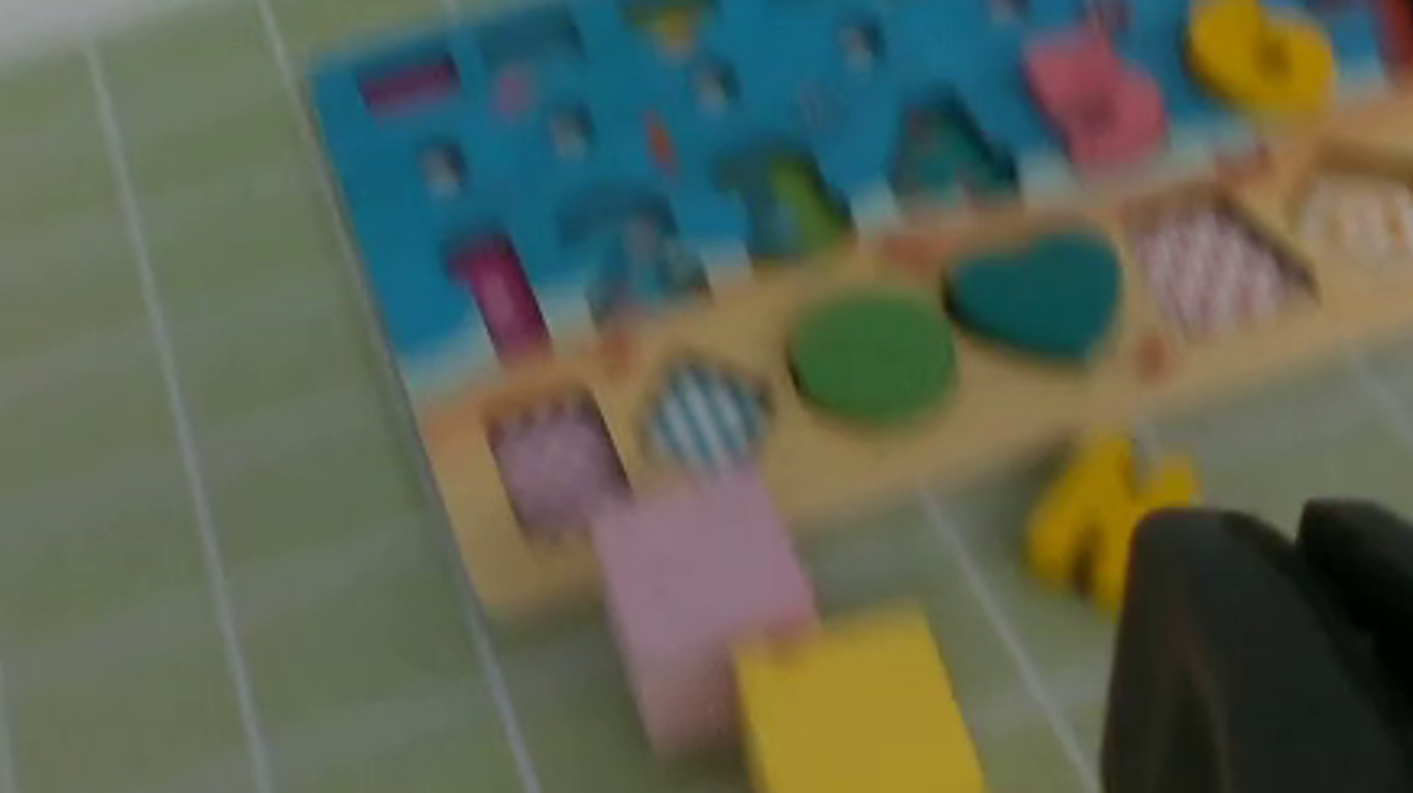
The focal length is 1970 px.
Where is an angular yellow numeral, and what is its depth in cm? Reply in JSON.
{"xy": [1089, 502], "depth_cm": 38.3}
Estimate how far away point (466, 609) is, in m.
0.42
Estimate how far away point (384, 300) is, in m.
0.46
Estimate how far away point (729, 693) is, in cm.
36.0
